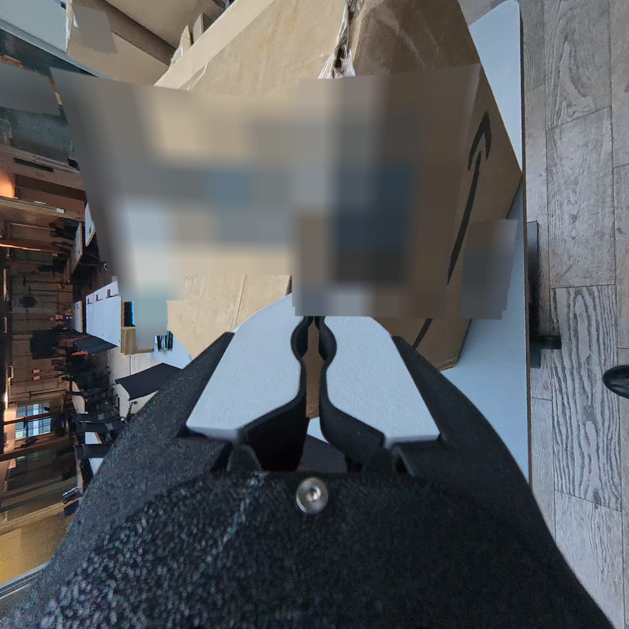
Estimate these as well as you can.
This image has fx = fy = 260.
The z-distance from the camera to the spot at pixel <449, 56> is 0.167m.
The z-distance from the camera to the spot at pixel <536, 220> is 1.028m.
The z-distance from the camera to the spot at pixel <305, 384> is 0.075m.
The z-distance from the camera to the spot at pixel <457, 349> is 0.409m.
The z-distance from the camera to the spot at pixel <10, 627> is 0.038m.
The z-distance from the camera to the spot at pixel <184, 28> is 1.493m.
